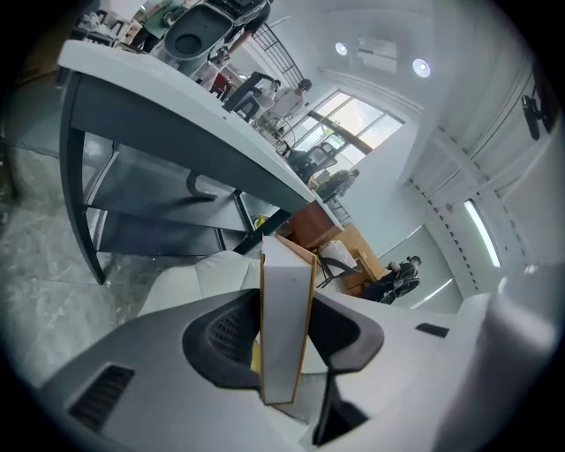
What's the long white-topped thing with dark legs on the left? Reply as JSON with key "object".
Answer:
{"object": "table"}
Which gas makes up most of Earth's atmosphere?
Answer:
nitrogen
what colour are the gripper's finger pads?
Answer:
black or dark grey
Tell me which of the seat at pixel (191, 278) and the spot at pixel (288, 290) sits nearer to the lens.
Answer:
The spot at pixel (288, 290).
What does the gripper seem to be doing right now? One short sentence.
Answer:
It seems to be holding a slim box-shaped object between its fingers.
